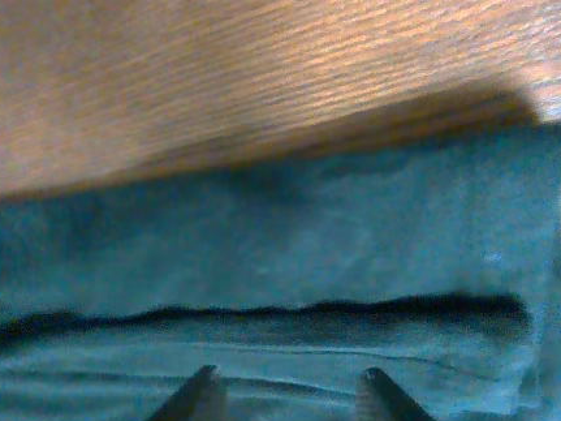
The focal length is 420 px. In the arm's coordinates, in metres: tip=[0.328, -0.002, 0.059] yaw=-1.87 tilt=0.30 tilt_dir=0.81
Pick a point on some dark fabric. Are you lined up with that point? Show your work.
Dark fabric: at (294, 271)
Going straight down, the gripper lands at: (340, 274)
Offset right in the picture ~ -0.017 m
Offset up in the picture ~ -0.001 m
Picture right, in the arm's axes = (cos(yaw), sin(yaw)) = (cos(-1.87), sin(-1.87)) = (-0.295, -0.956)
Picture up, in the arm's axes = (-sin(yaw), cos(yaw)) = (0.956, -0.295)
Move = offset right * picture right + offset up * picture up = -0.017 * (-0.295, -0.956) + (-0.001) * (0.956, -0.295) = (0.004, 0.017) m
New position = tip + move = (0.328, -0.002) + (0.004, 0.017) = (0.332, 0.015) m
Length of the move = sqrt(0.004**2 + 0.017**2) = 0.017 m
Lined up (within 0.02 m)? 0.017 < 0.02, so yes
